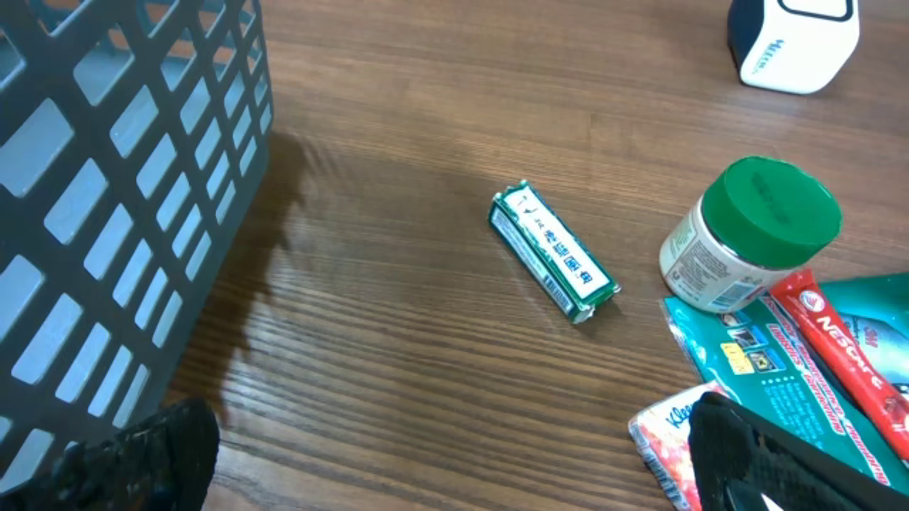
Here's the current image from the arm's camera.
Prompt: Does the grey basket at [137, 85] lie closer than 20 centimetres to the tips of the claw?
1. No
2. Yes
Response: 2

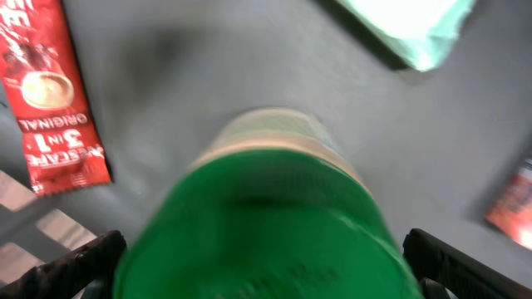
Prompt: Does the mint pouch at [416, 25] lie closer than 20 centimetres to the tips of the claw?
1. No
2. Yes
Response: 2

